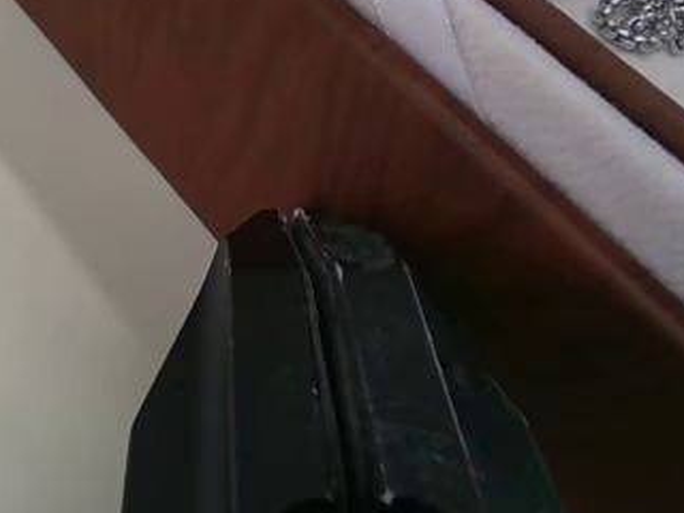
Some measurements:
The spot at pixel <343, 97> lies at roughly 86 mm from the camera.
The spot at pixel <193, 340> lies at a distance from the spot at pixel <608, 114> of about 40 mm.
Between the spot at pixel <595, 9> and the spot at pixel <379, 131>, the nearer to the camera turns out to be the spot at pixel <379, 131>.
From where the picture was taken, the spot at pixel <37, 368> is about 104 mm away.
